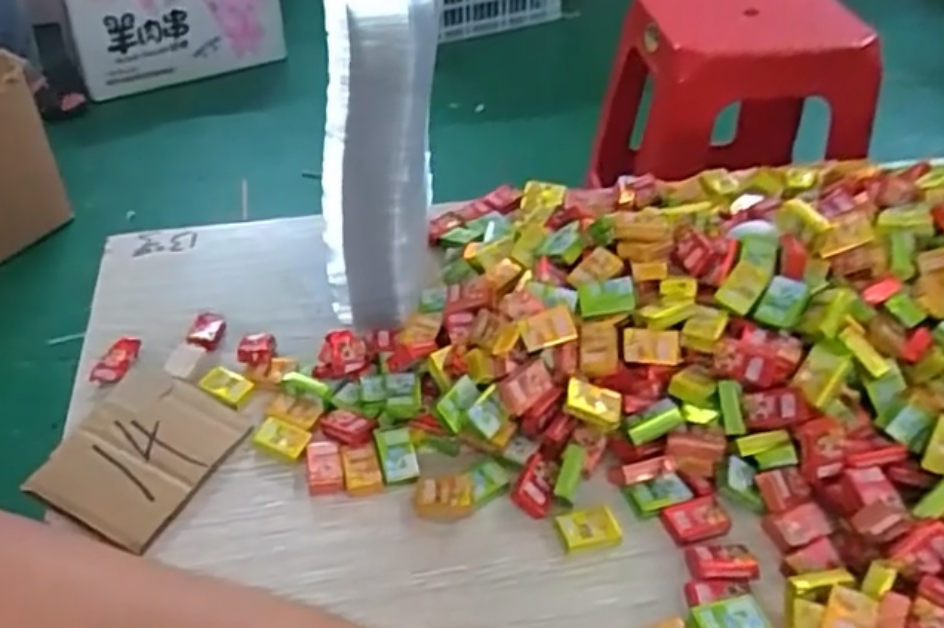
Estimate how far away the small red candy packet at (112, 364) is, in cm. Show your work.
Opposite edges: (135, 337), (98, 384)
Real size ≈ 3.4 cm
Size in the image = √((135 - 98)² + (384 - 337)²) = 60 px
Focal length ≈ 870 px
Distance from the camera = focal length · real size / size in the image = 870 · 3.4 / 60 = 49.3 cm
